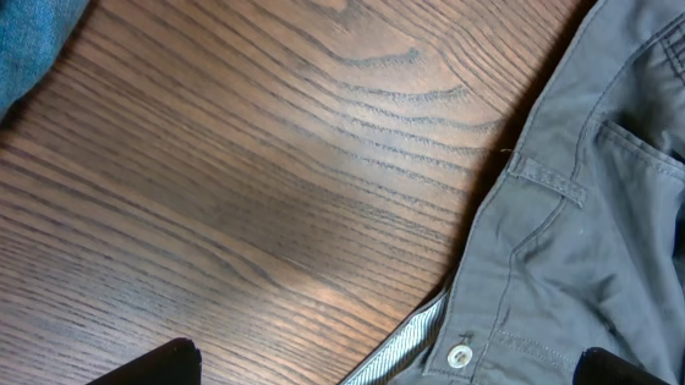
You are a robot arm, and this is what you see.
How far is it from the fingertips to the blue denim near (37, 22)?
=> About 15.7 cm from the blue denim near (37, 22).
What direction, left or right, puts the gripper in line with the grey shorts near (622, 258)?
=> Hmm, right.
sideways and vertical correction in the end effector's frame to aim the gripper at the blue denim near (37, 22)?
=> The gripper should go 11.6 cm left and 7.4 cm up.
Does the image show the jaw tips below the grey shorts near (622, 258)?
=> Yes.
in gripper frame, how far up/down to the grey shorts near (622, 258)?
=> You'd move 4.7 cm down.
